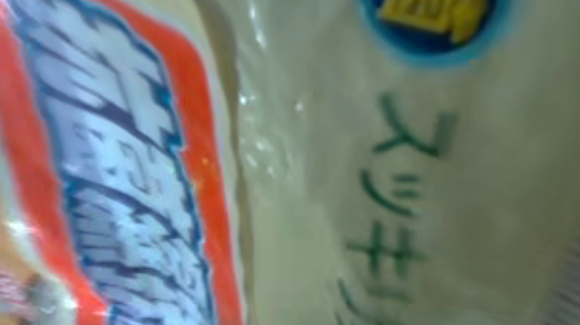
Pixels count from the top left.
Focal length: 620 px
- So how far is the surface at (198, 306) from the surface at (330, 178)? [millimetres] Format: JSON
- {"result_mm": 60}
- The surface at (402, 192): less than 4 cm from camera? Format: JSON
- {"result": false}
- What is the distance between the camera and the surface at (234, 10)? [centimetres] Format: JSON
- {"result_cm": 10.9}
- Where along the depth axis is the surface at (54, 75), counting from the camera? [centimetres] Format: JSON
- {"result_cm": 14.3}
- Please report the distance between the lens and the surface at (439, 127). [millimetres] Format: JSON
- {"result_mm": 99}
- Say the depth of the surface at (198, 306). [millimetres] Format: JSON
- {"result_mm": 157}
